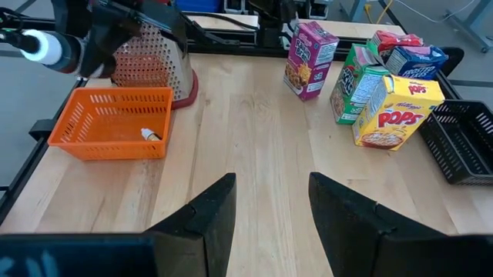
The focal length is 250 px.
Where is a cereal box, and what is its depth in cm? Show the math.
Pixel: (386, 100)
Edge pixels: (358, 146), (422, 80)
Apparent size = √((422 − 358)² + (146 − 80)²) = 92 px
True size ≈ 13.4 cm
Distance from the camera = focal length × true size ÷ apparent size = 250 × 13.4 ÷ 92 = 36.4 cm
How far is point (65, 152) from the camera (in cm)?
38.2
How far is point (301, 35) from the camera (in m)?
0.422
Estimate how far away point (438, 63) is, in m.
0.396
